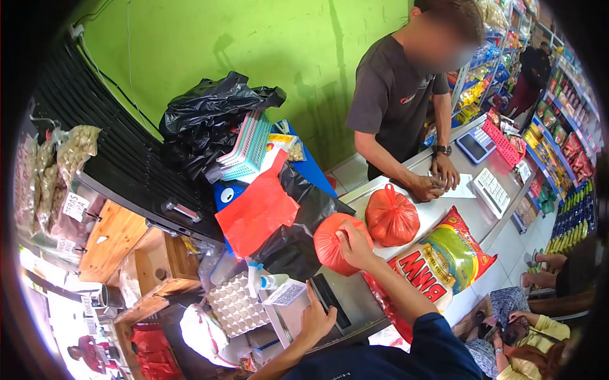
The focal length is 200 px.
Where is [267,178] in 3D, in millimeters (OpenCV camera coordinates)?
(-167, -70, 720)

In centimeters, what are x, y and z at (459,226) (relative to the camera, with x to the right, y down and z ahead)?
(45.4, 8.8, 46.7)

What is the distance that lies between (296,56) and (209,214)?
866mm

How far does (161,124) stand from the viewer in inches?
19.61

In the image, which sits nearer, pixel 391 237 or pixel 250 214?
pixel 391 237

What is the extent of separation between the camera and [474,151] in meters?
0.851

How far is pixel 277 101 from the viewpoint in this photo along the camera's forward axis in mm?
652

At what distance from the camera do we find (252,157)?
2.222 ft

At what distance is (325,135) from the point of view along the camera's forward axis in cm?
130.9

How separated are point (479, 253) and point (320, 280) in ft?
1.632

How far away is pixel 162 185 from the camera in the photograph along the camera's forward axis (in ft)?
1.825

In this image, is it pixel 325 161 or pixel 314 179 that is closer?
pixel 314 179

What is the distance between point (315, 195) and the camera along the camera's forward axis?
26.40 inches

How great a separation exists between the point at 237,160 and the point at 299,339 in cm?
57.2

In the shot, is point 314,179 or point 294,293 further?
point 314,179

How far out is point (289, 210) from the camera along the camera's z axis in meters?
0.648

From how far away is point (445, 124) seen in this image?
578mm

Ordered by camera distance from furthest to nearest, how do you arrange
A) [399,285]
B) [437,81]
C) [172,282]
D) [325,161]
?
[325,161] → [172,282] → [437,81] → [399,285]

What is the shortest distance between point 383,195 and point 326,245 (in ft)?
0.748

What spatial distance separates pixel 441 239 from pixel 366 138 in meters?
0.401

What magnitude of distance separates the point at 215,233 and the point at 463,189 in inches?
41.62

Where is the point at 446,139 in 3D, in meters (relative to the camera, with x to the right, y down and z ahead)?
(0.519, -0.224, 0.600)

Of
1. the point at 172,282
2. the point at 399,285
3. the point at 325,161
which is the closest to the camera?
the point at 399,285
